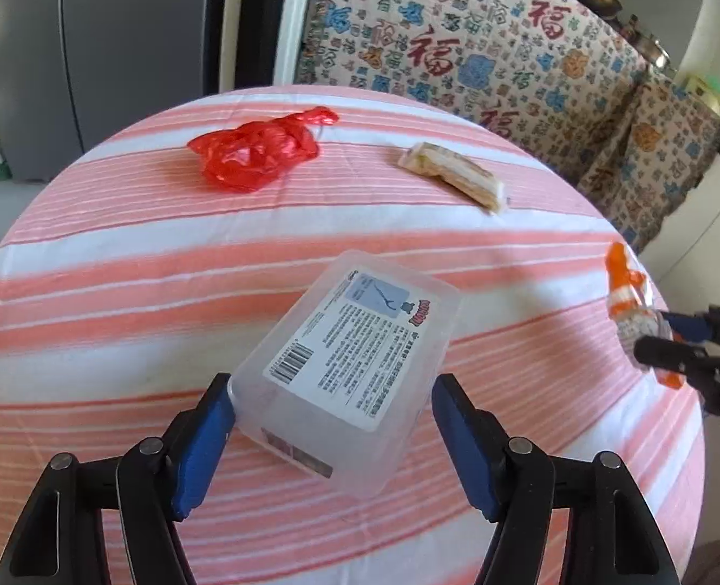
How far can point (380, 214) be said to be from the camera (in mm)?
207

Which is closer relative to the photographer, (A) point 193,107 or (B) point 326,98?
(A) point 193,107

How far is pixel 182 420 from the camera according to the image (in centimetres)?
8.3

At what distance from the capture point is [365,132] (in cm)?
27.4

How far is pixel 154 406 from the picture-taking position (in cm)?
10.5

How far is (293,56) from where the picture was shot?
58.0cm

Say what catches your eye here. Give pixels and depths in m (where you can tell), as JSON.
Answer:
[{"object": "crumpled red plastic bag", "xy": [259, 150], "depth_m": 0.177}, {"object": "pink-striped tablecloth", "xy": [120, 269], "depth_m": 0.133}, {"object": "clear plastic box", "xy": [348, 361]}, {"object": "grey fridge", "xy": [83, 31]}, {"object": "patterned cloth", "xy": [472, 42], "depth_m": 0.576}]

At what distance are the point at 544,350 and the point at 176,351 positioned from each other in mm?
191

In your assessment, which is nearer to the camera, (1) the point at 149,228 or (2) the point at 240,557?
(2) the point at 240,557

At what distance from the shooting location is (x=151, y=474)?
0.060m

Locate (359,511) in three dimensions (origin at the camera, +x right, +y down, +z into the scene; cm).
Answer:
(0.1, 7.9, 10.4)

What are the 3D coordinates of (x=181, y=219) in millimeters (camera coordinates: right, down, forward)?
(-96, -40, 161)

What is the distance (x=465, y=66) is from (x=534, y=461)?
820 millimetres

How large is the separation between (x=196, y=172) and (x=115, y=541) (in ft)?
0.673

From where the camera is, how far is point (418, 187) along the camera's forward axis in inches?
9.47

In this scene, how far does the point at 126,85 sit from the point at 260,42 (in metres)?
0.354

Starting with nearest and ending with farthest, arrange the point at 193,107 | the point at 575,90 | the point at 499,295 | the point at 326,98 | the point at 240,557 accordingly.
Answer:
1. the point at 240,557
2. the point at 499,295
3. the point at 193,107
4. the point at 326,98
5. the point at 575,90

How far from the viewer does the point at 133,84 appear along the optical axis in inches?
21.51
